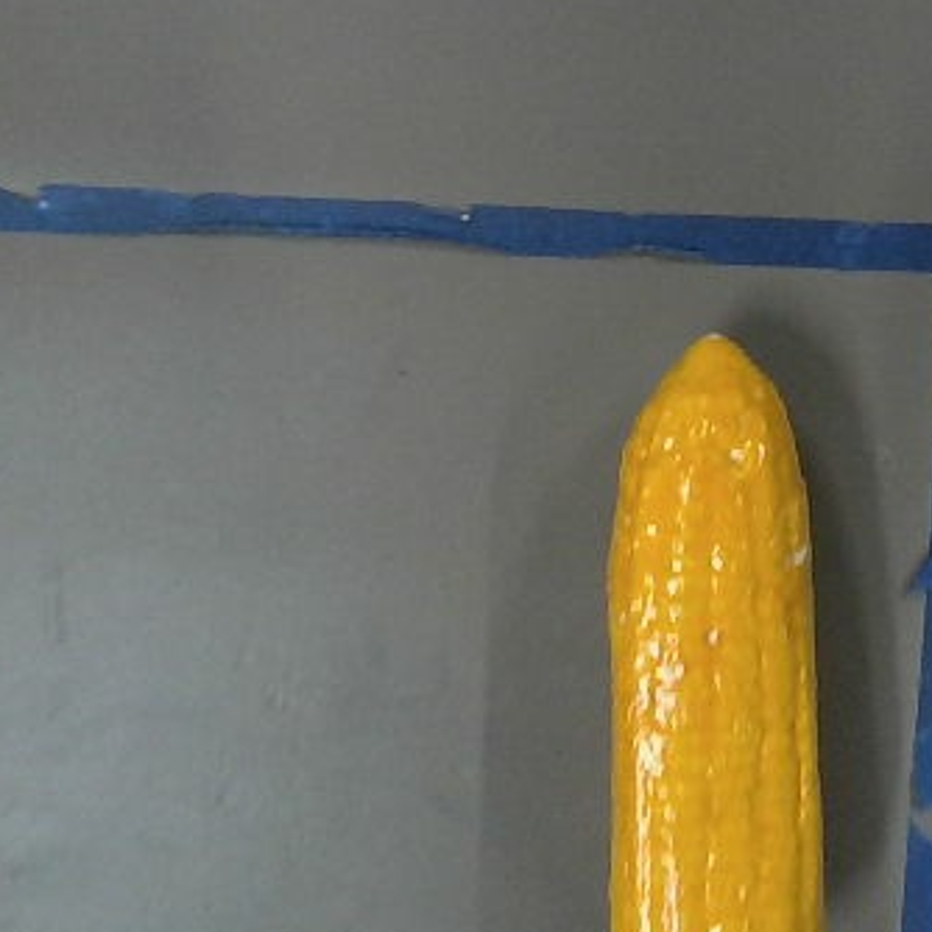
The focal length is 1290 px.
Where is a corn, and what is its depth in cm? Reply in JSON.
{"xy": [715, 897], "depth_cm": 23.0}
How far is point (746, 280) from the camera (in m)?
0.26
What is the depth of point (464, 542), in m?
0.26
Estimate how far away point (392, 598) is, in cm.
26.5
